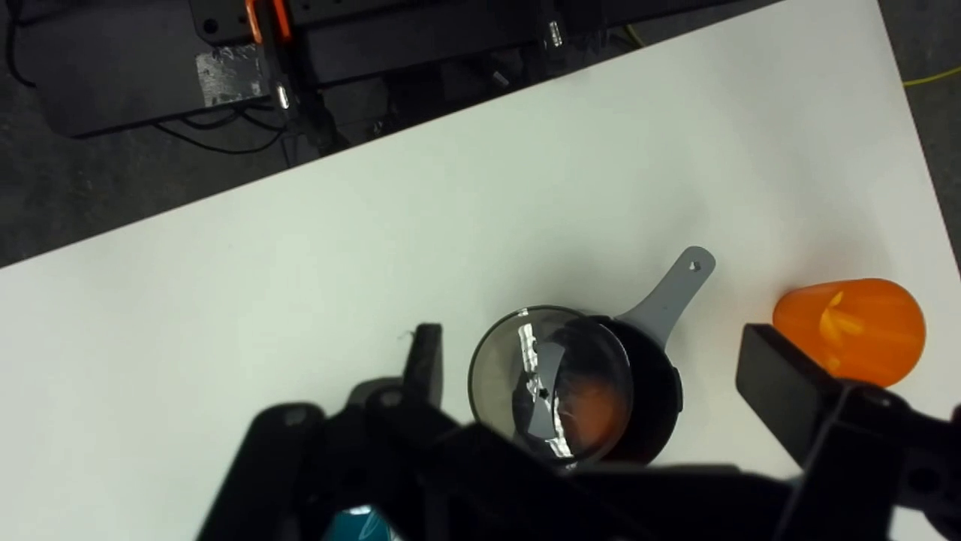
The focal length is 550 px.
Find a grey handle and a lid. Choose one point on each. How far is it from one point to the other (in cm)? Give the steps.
Grey handle: pixel (652, 316), depth: about 38.1 cm
Lid: pixel (549, 380), depth: about 37.1 cm
Gap across the image: about 8.4 cm
Depth gap = 38.1 - 37.1 = 1.0 cm
Total distance = sqrt(gap across the image^2 + depth gap^2) = sqrt(8.4^2 + 1.0^2) = 8.5 cm
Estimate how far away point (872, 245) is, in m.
0.461
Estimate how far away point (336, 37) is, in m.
0.456
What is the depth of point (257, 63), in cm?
44.7
